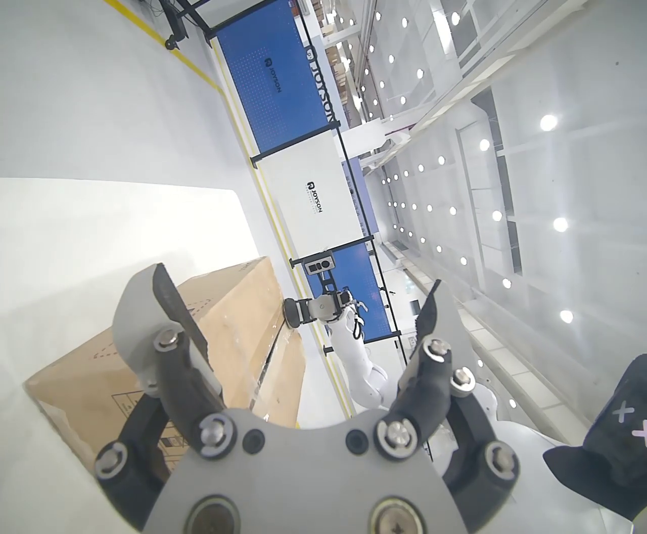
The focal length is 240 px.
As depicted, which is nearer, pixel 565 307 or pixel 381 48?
pixel 565 307

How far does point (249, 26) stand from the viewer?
2586 mm

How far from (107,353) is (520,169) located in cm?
525.7

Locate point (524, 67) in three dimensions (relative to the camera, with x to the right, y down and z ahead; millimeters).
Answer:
(3056, -2892, 3066)

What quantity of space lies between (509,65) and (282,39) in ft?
10.956

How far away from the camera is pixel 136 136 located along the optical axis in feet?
4.199

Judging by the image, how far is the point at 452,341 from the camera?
3.39 inches

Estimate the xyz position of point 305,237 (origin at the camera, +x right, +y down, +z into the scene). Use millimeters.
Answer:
(-45, -450, 3202)

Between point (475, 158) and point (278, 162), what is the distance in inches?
154.92

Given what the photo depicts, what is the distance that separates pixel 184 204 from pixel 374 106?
25.141 ft

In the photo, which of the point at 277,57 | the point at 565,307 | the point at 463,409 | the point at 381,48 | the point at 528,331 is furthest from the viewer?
the point at 381,48

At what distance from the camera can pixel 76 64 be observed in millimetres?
986

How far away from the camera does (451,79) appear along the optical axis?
13.111 ft

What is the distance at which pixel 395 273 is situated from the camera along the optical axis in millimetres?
6460

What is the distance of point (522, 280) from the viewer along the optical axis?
4.236m

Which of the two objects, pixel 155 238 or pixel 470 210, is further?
pixel 470 210

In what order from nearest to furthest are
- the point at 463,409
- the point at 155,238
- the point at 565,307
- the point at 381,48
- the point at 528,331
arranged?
the point at 463,409 → the point at 155,238 → the point at 565,307 → the point at 528,331 → the point at 381,48

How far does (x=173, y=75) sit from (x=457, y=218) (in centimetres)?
578.7

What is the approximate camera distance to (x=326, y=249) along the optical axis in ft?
10.525

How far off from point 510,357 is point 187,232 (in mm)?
6256

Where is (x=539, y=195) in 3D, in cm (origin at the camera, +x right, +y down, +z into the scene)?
(355.4, -116.6, 351.1)

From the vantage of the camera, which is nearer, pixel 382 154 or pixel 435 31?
pixel 435 31

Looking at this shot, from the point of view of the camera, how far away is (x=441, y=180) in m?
5.577
